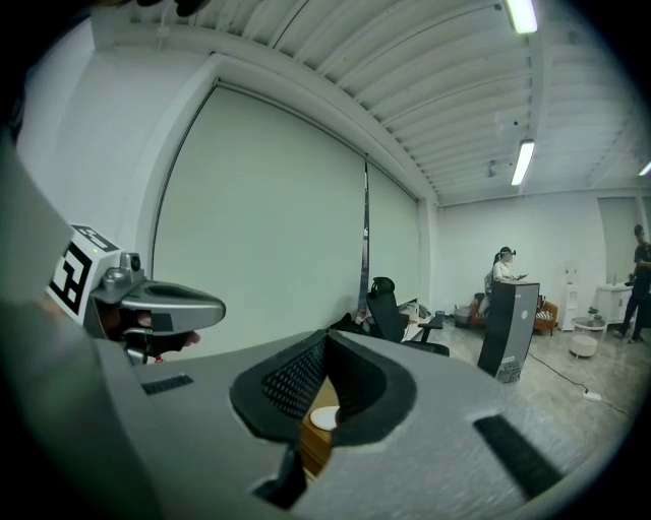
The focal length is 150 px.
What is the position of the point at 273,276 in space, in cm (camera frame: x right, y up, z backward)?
(-38.8, -15.3, -104.7)

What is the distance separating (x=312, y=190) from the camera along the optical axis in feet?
4.190

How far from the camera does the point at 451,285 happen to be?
2.978 metres

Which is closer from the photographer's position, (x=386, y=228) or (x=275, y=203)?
(x=275, y=203)

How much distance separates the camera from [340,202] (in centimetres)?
149.3

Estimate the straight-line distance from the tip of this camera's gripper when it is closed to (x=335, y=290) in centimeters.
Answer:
135.8

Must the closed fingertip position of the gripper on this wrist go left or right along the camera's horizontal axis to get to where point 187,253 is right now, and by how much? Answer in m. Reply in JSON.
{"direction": "left", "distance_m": 0.792}

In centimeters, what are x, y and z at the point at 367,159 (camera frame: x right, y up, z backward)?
(52.1, 125.3, -180.1)

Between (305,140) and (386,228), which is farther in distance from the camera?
(386,228)

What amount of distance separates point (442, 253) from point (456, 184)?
1.615 metres

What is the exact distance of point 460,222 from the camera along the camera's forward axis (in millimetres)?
2937

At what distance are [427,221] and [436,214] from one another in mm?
865

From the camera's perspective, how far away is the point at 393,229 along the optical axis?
2.106m

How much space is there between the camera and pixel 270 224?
103.7cm

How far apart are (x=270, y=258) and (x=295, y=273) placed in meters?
0.234

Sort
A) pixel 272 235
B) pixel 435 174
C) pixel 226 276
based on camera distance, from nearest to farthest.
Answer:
pixel 226 276 < pixel 272 235 < pixel 435 174

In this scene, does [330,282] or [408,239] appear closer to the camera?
[330,282]

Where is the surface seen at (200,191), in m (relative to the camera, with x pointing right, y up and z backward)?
(-0.767, 0.386, -0.734)

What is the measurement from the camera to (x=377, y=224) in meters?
1.851

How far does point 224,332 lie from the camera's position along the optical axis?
0.807 meters

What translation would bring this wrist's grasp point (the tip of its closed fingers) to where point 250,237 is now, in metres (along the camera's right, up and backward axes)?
(-0.502, 0.172, -0.842)

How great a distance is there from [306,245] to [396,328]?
1144 millimetres

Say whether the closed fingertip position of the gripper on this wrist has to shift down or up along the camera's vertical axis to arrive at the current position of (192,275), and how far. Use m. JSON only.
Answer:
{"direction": "down", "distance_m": 0.066}

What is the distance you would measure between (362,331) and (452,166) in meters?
3.009

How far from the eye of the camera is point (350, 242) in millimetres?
1577

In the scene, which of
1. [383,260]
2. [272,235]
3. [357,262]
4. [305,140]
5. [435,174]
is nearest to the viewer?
[272,235]

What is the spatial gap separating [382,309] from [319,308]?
57.8cm
